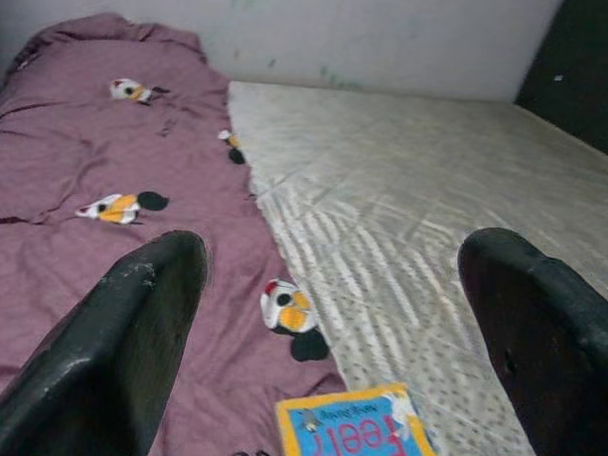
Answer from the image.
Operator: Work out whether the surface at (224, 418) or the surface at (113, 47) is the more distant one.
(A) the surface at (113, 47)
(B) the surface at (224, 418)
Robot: A
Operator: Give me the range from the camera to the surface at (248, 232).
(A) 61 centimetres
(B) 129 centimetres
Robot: A
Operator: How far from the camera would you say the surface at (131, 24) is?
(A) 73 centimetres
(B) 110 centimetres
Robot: B
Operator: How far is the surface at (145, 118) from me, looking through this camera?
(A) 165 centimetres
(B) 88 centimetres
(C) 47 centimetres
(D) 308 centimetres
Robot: B
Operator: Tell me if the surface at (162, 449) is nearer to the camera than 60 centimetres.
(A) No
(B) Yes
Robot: B
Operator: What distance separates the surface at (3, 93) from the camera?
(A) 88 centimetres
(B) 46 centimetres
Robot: A
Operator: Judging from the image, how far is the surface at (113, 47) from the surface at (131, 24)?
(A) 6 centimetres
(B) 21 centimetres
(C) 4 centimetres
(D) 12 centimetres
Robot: D
